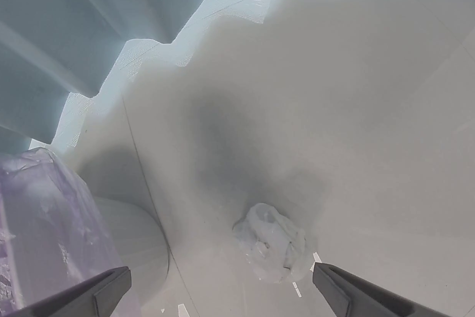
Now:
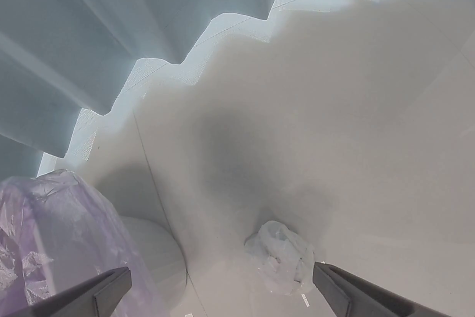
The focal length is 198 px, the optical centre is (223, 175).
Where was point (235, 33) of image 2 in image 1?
[228, 15]
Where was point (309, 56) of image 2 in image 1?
[303, 37]
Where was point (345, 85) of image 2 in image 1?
[340, 67]
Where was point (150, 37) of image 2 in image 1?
[140, 17]
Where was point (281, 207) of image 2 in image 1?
[271, 191]
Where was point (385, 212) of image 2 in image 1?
[380, 199]
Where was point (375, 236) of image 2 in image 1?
[370, 223]
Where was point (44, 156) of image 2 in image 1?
[32, 142]
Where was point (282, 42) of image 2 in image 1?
[276, 24]
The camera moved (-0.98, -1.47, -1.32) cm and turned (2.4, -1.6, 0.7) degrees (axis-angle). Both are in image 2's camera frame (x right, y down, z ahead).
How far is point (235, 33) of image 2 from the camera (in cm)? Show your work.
Same point in image 1: (228, 15)
Lens distortion: too large to triangulate
Depth by eye: about 37.3 cm
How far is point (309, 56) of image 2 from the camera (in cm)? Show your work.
Same point in image 1: (303, 37)
Lens distortion: too large to triangulate
Depth by eye: about 31.5 cm
